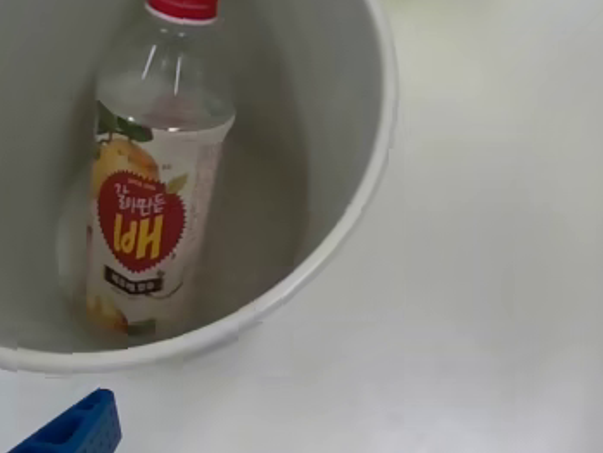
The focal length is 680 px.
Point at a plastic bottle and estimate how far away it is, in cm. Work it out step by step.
Pixel: (165, 109)
Opposite edges: (95, 140), (219, 147)
Size in pixels = sqrt((219 - 95)**2 + (147 - 140)**2) = 124 px
Actual size ~ 6.0 cm
Depth = focal length * actual size / size in pixels = 680 * 6.0 / 124 = 32.9 cm
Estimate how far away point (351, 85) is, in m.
0.294
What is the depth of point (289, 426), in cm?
42.8
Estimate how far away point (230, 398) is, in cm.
42.9
